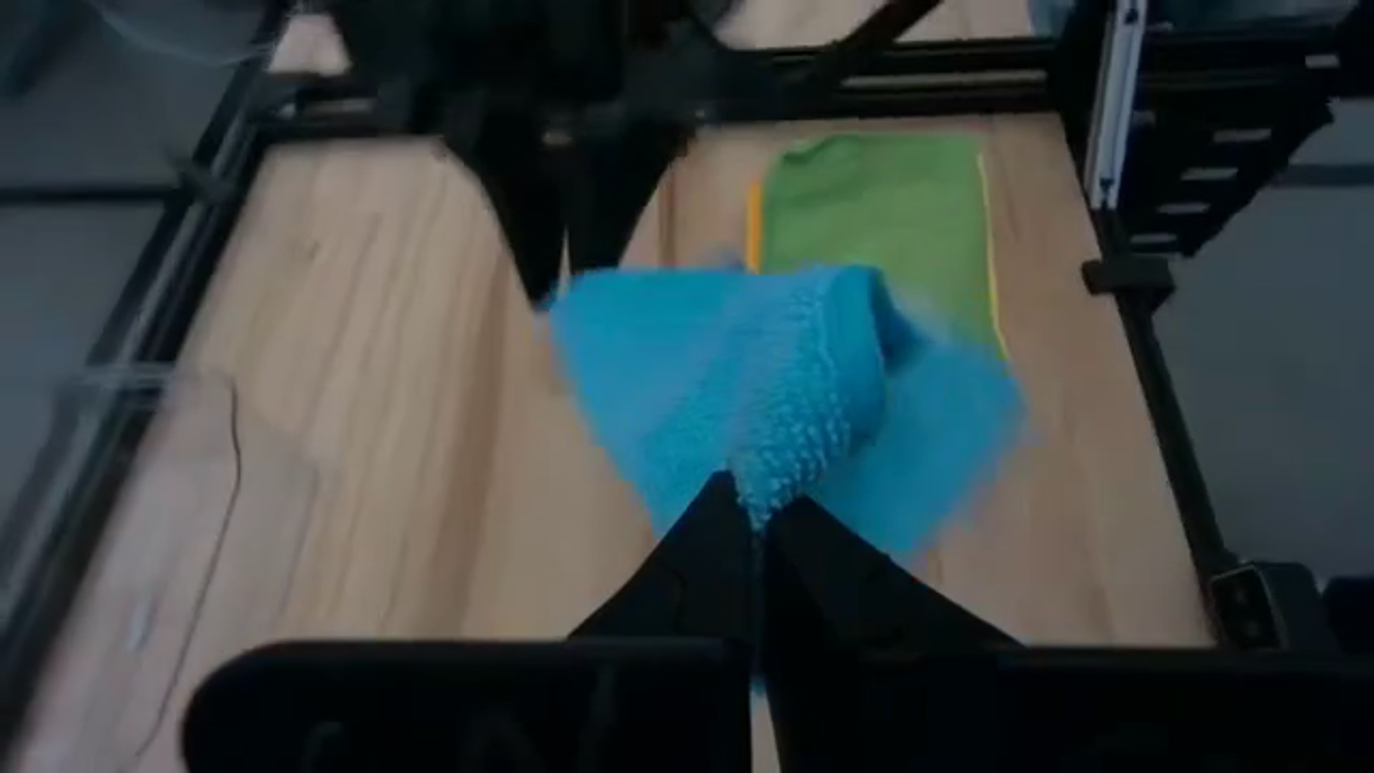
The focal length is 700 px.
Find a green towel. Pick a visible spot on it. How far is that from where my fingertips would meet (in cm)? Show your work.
Where the fingertips would meet: at (757, 514), depth ~ 11.0 cm
Green towel: at (874, 202), depth ~ 54.7 cm
Ahead = object depth - fingertip depth = 54.7 - 11.0 = 43.7 cm
Right of the fingertips ~ 13.3 cm
Down from the fingertips ~ -16.9 cm
Total distance = sqrt(ahead**2 + right**2 + down**2) = sqrt(43.7**2 + 13.3**2 + (-16.9)**2) = 48.7 cm
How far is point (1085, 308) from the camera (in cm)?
50.3
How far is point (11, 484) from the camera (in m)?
0.504
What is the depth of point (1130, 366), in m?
0.479
